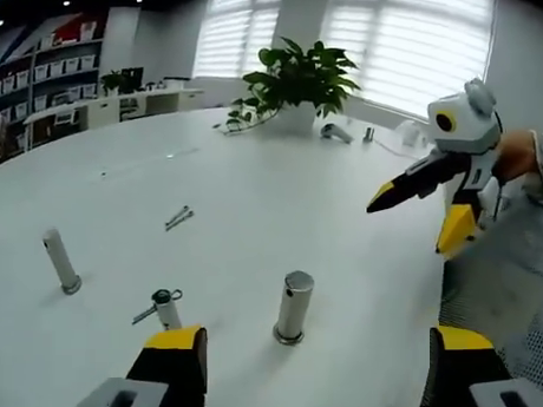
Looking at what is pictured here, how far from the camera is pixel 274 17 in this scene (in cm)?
259.0

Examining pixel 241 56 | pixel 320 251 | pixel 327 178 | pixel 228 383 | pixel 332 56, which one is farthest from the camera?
pixel 241 56

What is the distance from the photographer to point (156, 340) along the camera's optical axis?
0.085 meters

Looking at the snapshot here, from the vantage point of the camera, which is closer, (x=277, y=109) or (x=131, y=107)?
(x=277, y=109)

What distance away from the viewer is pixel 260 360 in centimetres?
16.4

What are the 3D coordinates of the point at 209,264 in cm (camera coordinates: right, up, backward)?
(-6.7, -6.3, -25.4)

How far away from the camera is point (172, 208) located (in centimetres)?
34.6

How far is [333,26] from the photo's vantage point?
2151 millimetres

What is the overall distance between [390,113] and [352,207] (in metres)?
2.109

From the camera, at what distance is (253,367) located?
15.8 centimetres

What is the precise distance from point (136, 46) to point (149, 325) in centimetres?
563.8

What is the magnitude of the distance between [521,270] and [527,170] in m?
0.119

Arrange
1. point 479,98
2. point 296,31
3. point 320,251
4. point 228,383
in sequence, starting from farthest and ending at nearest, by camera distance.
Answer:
point 296,31
point 320,251
point 479,98
point 228,383

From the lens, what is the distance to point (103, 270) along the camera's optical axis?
22.0 cm

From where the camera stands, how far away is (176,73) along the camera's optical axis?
158.01 inches

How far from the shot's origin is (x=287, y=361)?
16.5 cm

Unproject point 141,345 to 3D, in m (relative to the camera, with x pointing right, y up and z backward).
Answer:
(-0.111, -0.109, -0.159)

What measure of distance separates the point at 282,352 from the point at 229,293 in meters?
0.077

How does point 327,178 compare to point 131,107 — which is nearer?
point 327,178

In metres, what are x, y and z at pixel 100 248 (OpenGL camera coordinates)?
(-0.210, -0.048, -0.249)

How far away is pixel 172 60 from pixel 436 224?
16.738 ft

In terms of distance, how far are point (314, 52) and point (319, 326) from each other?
2.883 ft
